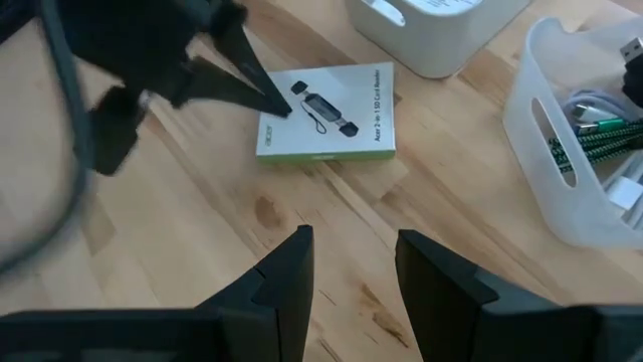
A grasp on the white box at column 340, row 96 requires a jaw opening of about 11 cm.
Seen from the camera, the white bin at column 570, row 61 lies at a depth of 26 cm.
